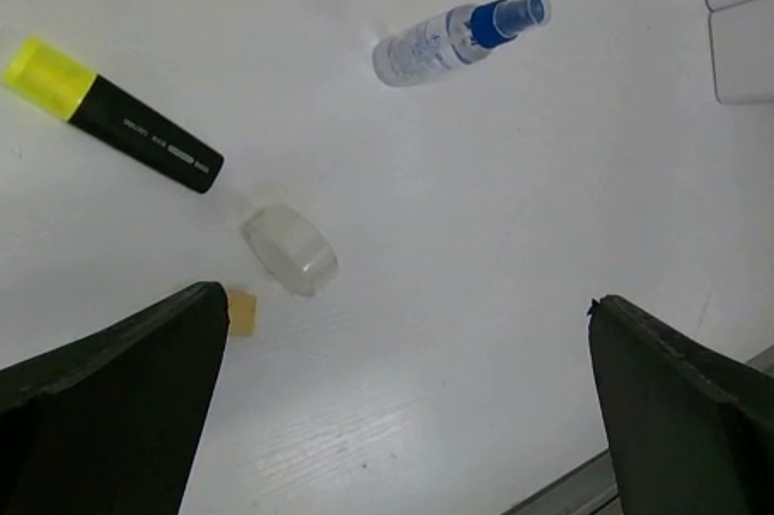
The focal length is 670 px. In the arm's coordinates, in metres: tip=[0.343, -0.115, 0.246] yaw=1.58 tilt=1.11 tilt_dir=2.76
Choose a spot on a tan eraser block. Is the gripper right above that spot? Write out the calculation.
Tan eraser block: pixel (244, 316)
Where the gripper would land: (137, 295)
Offset right in the picture ≈ 0.053 m
Offset up in the picture ≈ -0.011 m
Picture right, in the arm's axes = (cos(yaw), sin(yaw)) = (cos(1.58), sin(1.58)) = (-0.009, 1.000)
Picture up, in the arm's axes = (-sin(yaw), cos(yaw)) = (-1.000, -0.009)
Move = offset right * picture right + offset up * picture up = 0.053 * (-0.009, 1.000) + (-0.011) * (-1.000, -0.009) = (0.011, 0.053) m
New position = tip + move = (0.343, -0.115) + (0.011, 0.053) = (0.354, -0.062) m
Length of the move = sqrt(0.011^2 + 0.053^2) = 0.054 m
Lined up (within 0.02 m)? 0.054 >= 0.02, so no
